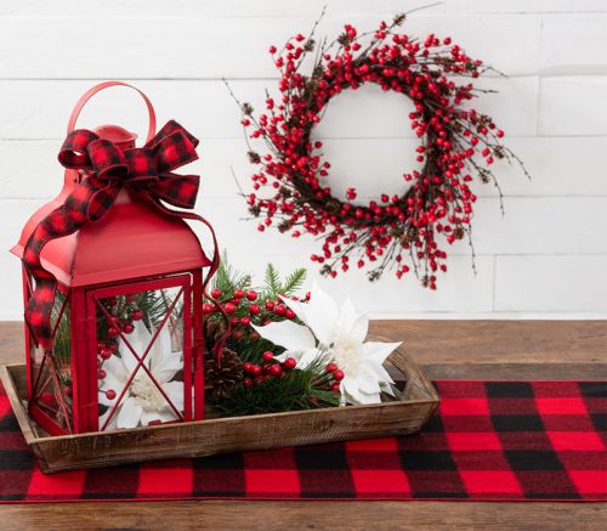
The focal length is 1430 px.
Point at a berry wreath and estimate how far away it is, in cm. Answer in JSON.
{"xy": [436, 151], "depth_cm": 200.9}
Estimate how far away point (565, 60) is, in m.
2.029
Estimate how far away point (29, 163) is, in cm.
205.4
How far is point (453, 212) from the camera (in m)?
2.041
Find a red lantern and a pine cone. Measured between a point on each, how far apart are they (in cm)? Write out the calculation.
Red lantern: at (114, 286), depth ≈ 137.3 cm
Pine cone: at (223, 373), depth ≈ 149.9 cm
Offset across the image ≈ 13.5 cm
Depth offset = 149.9 - 137.3 = 12.6 cm
Straight-line distance = √(offset across the image² + depth offset²) = √(13.5² + 12.6²) = 18.5 cm
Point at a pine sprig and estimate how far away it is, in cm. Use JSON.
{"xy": [283, 394], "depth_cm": 148.8}
